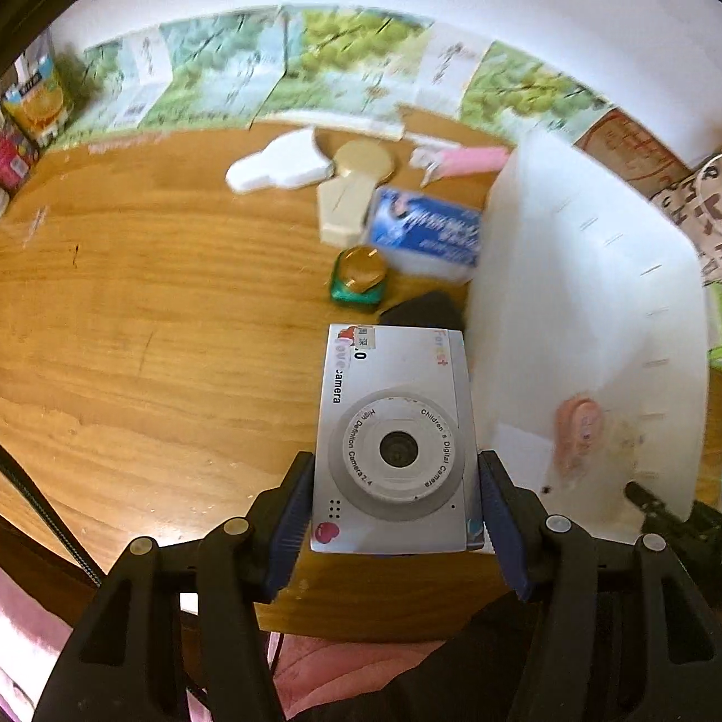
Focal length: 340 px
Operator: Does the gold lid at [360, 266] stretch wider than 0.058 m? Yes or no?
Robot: No
